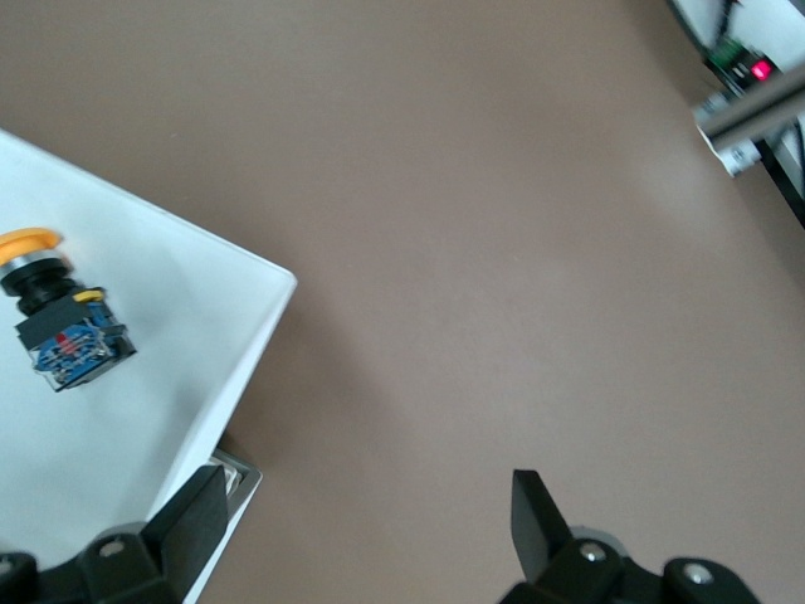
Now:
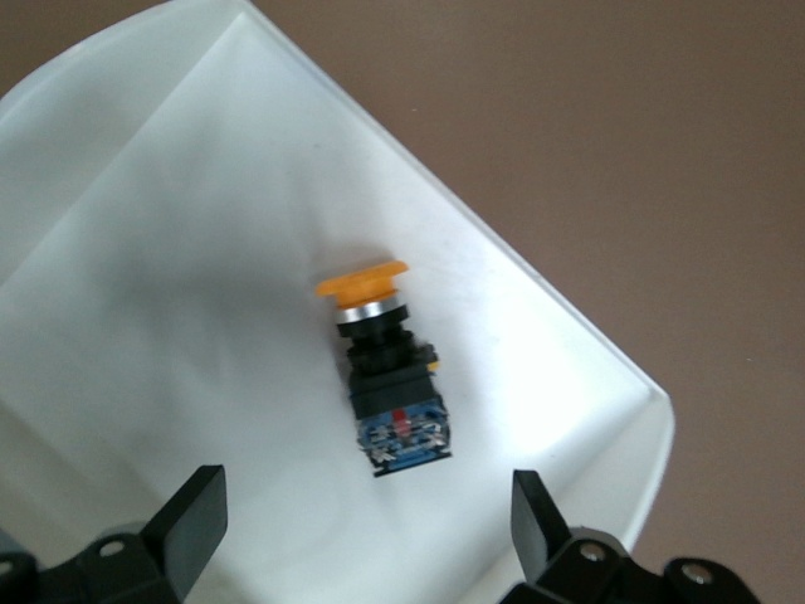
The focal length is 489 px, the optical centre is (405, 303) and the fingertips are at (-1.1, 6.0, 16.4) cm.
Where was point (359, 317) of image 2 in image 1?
[7, 272]
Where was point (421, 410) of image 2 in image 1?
[77, 330]
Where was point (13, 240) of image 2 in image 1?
out of view
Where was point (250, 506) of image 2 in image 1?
out of view
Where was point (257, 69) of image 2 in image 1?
out of view
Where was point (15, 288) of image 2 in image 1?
out of view
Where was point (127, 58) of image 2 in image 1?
out of view
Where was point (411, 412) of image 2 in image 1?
[69, 333]
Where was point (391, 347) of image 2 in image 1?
[42, 289]
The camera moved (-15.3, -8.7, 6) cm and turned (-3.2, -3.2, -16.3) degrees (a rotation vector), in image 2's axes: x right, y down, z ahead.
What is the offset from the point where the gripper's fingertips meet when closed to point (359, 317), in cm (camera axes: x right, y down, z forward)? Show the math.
Match in image 1: (7, 272)
Lens distortion: small
With the camera's turn undone = (7, 272) rotated by (3.2, 3.2, 16.3) degrees = (73, 143)
Parallax in x = 73 − 359 = -286 px
Pixels from centre = 73 − 405 = -332 px
Depth = (focal length × move right − pixels from centre × move ahead) ÷ parallax = (489 × (-15.3) − (-332) × 6) ÷ (-286) = (-7481.7 − (-1992)) ÷ (-286) = -5489.7 ÷ (-286) = 19.2 cm
Right of the camera = (x − centre x) × depth ÷ focal length = (359 − 405) × 19.2 ÷ 489 = -1.8 cm
Down from the camera = (y − centre y) × depth ÷ focal length = (317 − 303) × 19.2 ÷ 489 = 0.5 cm
Offset = (right, down, depth) − fingertips = (-1.8, 0.5, 19.2) − (-1.1, 6.0, 16.4) = (-0.7, -5.5, 2.8) cm
Between the fingers? no
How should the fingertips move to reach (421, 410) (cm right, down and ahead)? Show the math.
Match in image 1: (77, 330)
Lens distortion: small
With the camera's turn undone = (77, 330) rotated by (3.2, 3.2, 16.3) degrees = (123, 216)
Parallax in x = 123 − 421 = -298 px
Pixels from centre = 123 − 405 = -282 px
Depth = (focal length × move right − pixels from centre × move ahead) ÷ parallax = (489 × (-15.3) − (-282) × 6) ÷ (-298) = (-7481.7 − (-1692)) ÷ (-298) = -5789.7 ÷ (-298) = 19.4 cm
Right of the camera = (x − centre x) × depth ÷ focal length = (421 − 405) × 19.4 ÷ 489 = 0.6 cm
Down from the camera = (y − centre y) × depth ÷ focal length = (410 − 303) × 19.4 ÷ 489 = 4.2 cm
Offset = (right, down, depth) − fingertips = (0.6, 4.2, 19.4) − (-1.1, 6.0, 16.4) = (1.7, -1.8, 3.0) cm
Between the fingers? no
